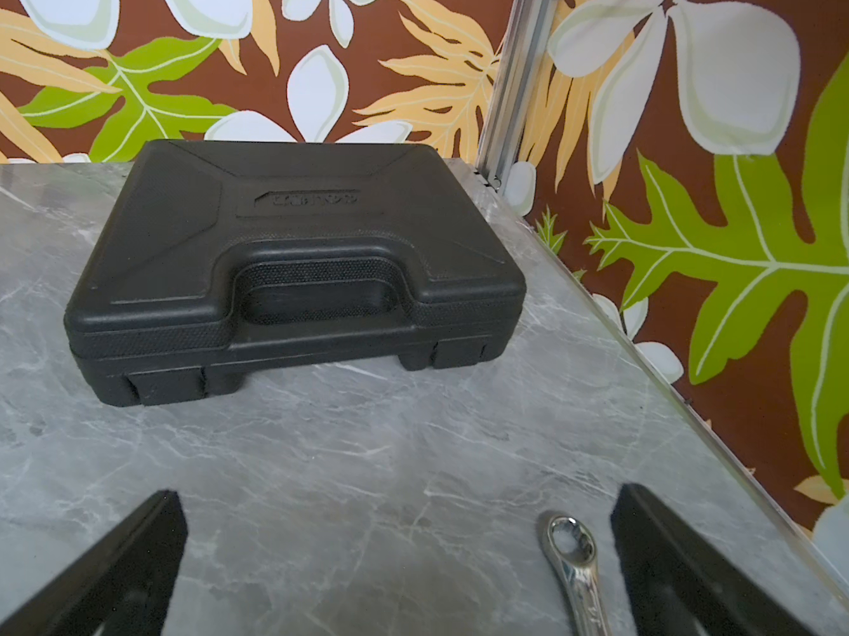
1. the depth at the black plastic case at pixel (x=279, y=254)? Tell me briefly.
It's 236mm away.
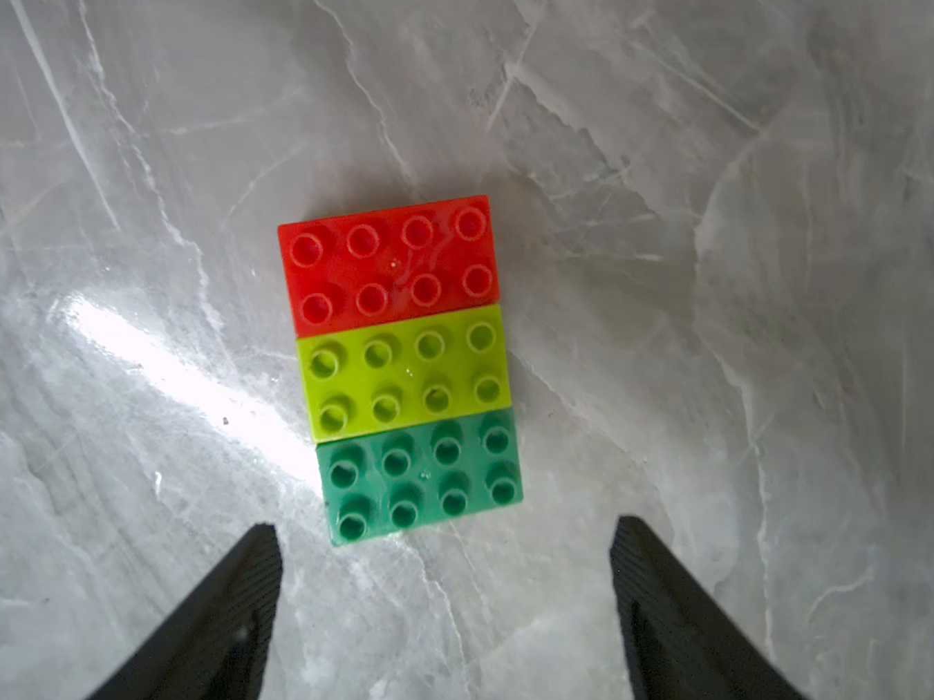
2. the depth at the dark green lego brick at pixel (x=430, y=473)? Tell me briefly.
It's 150mm away.
